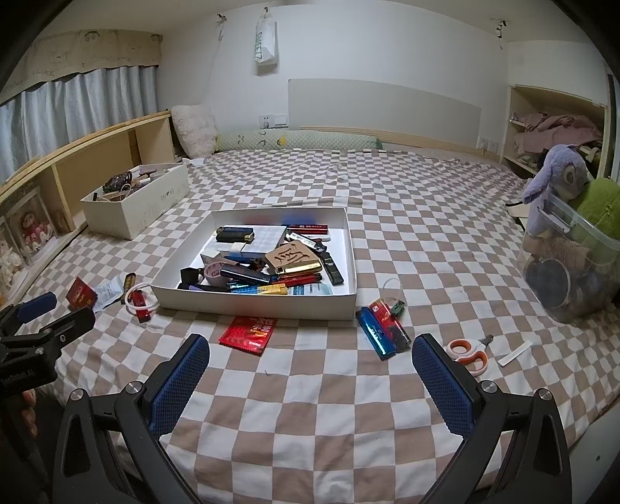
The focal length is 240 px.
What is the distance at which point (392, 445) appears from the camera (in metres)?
0.172

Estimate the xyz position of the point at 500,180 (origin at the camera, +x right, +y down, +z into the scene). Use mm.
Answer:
(921, -421, 848)

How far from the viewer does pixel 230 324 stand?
31.5 centimetres

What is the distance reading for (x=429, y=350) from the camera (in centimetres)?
8.9

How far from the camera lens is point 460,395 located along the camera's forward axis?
0.061m

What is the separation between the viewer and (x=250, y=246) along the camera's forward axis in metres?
0.432

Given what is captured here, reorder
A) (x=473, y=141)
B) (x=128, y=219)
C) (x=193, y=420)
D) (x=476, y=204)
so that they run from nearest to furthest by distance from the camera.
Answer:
(x=193, y=420) < (x=128, y=219) < (x=476, y=204) < (x=473, y=141)

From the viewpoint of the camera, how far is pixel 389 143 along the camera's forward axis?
118.9 cm

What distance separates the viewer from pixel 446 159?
1041 millimetres

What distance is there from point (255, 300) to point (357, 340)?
140 mm

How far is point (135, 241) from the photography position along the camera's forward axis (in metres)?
0.496

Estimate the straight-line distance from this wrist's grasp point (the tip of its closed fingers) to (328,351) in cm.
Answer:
16.5

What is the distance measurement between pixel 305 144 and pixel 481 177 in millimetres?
897

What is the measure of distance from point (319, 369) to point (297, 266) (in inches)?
6.71

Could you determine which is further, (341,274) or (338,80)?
(338,80)

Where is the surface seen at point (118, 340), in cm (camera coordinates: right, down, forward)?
(-29.7, 11.3, 26.4)

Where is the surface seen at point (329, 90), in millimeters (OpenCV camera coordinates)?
(92, -955, 1042)

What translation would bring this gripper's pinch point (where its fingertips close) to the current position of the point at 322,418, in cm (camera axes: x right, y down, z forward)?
(0.9, 11.6, 7.7)

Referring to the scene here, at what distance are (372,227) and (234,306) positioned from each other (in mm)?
353

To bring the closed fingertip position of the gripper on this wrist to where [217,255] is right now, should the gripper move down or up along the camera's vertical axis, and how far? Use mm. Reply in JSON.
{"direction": "up", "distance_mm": 56}

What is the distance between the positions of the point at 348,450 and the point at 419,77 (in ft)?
5.045

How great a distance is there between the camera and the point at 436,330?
293 millimetres

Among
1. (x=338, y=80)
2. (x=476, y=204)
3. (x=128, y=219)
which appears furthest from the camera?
(x=338, y=80)

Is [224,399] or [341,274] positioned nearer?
[224,399]

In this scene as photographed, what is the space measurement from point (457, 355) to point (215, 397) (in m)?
0.293

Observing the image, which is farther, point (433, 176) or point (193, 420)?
point (433, 176)

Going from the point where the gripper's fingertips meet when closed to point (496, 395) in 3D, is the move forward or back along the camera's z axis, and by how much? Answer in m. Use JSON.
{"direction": "back", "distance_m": 0.074}
